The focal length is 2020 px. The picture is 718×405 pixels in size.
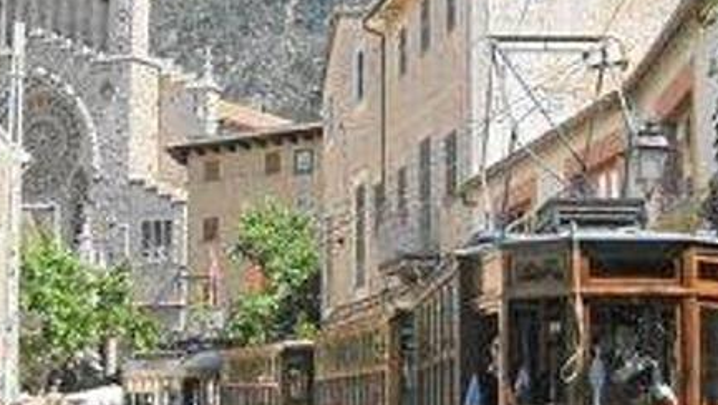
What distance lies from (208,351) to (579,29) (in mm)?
13645

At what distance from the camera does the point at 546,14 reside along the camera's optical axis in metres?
38.8

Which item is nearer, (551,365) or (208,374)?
(551,365)

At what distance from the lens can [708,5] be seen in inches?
942

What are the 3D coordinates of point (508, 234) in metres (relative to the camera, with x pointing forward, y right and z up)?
(15.99, 1.18, -0.26)

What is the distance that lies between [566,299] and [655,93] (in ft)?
44.6

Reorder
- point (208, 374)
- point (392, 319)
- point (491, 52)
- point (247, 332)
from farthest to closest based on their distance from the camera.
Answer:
1. point (247, 332)
2. point (208, 374)
3. point (491, 52)
4. point (392, 319)

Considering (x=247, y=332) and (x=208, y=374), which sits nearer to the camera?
(x=208, y=374)

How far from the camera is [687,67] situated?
84.9 ft

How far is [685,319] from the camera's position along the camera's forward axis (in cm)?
1506

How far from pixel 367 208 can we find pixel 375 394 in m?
25.6

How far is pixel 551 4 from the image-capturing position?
3888cm

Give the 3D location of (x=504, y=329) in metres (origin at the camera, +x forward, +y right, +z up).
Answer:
(15.28, 1.10, -0.96)

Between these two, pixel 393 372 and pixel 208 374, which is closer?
pixel 393 372

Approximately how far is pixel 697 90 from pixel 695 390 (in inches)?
421

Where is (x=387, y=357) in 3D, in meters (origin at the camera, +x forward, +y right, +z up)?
(22.89, 0.32, -1.76)

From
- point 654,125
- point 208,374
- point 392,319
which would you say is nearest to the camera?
point 392,319

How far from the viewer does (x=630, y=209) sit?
16.4m

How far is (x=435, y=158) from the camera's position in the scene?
41.9 meters

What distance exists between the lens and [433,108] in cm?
4200

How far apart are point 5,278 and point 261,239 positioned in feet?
51.8

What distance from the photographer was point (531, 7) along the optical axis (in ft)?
126

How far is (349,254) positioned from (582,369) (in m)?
37.6
